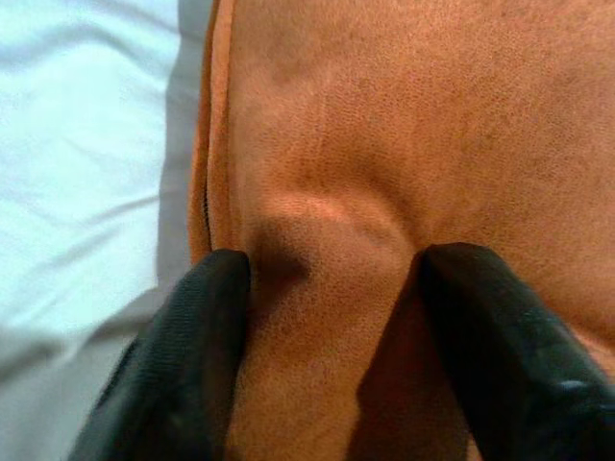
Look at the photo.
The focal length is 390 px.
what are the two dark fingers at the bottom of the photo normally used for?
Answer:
gripping and picking things up
Please tell me the depth of the point at x=557, y=115 as seen from the camera.
Answer:
0.093 m.
Report the depth value at the fabric @ x=384, y=125.
Answer:
0.091 m.
So is the point at x=241, y=257 further from the camera than 0.04 m, would you say? (Y/N)
Answer:
Y.
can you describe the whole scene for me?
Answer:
a close-up of a soft orange-brown cloth lying on a pale, wrinkled surface that looks like a sheet. two dark gripper fingers come in from the bottom, and the cloth is bunched up between them.
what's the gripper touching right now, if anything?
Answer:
an orange-brown cloth
